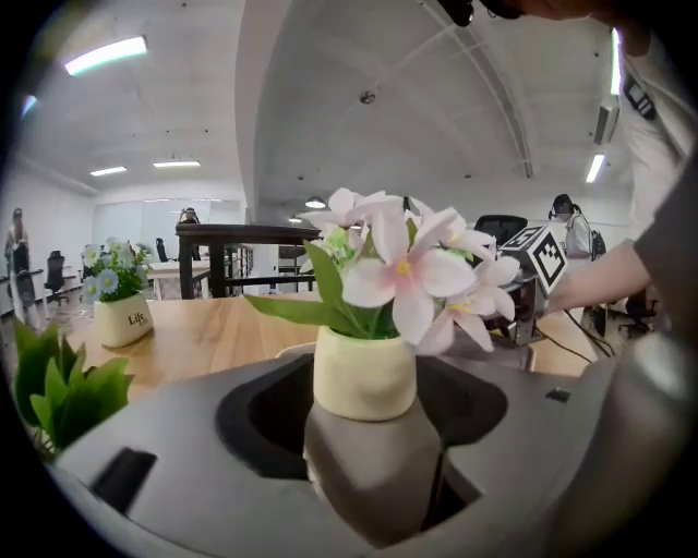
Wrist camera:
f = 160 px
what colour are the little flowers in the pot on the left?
they're light blue.
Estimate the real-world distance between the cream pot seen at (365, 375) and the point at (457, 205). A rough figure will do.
20 feet
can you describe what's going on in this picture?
it's a fisheye view of a bright office-like room with a pot of pale pink flowers right in front of the camera. a wooden table behind it has another pot with small blue flowers, and there are green leaves at the lower left. someone is leaning in on the right near a block with black and white markers, and there are office chairs and other people further back.
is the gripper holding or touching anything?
looks like a small potted plant with flowers
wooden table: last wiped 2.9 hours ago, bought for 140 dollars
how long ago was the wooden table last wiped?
2.9 hours ago
